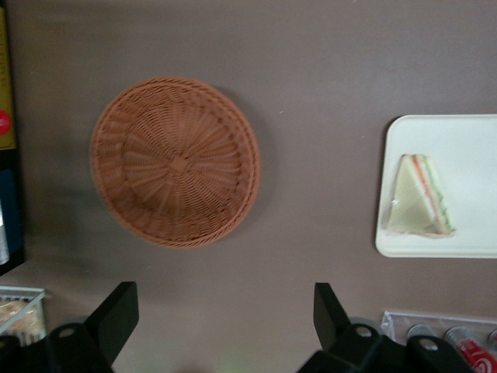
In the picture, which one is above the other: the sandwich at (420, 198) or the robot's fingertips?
the sandwich at (420, 198)
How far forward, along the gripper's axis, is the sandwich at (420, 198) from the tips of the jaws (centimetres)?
33.6 centimetres
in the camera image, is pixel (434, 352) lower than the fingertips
yes
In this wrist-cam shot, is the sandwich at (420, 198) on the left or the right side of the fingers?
right
